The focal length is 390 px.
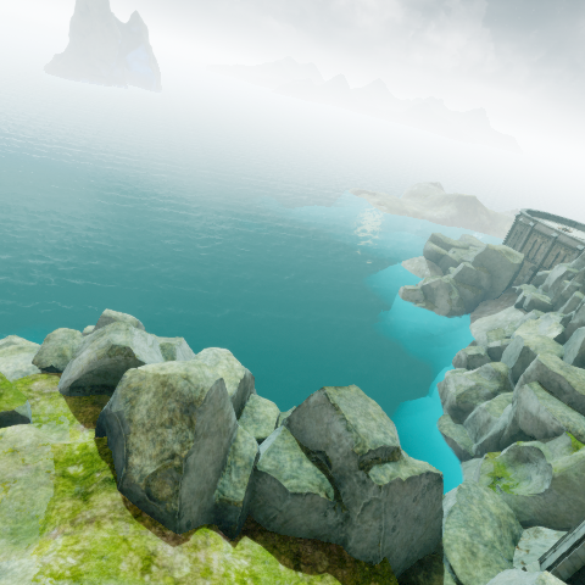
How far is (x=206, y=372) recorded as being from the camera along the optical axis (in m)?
14.4

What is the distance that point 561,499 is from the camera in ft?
57.7

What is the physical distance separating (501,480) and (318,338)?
40589mm

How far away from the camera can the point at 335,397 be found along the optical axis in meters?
16.4

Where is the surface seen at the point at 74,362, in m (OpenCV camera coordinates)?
(-9.96, 3.29, 17.71)

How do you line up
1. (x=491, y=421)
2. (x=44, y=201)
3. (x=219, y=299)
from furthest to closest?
(x=44, y=201), (x=219, y=299), (x=491, y=421)

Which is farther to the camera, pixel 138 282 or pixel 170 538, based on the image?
pixel 138 282

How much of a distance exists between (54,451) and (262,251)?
5671cm

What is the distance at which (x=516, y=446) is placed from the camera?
69.9 ft

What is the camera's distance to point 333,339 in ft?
194

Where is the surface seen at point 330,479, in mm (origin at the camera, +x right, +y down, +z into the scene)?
(1529, 7492, 14823)

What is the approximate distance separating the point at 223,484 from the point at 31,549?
596 centimetres

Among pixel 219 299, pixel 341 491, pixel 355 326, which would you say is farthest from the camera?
pixel 355 326

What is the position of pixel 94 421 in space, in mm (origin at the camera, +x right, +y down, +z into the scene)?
(-8299, 5447, 15941)

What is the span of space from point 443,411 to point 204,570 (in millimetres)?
24245

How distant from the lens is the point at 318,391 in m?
16.6

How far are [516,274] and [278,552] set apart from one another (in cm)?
4535

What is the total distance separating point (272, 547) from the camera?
13558 mm

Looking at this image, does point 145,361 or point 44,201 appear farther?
point 44,201

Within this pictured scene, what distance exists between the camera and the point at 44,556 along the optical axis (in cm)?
1001

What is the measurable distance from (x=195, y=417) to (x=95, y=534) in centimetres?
435

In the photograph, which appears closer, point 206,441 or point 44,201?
point 206,441

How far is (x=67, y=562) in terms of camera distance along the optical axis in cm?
986
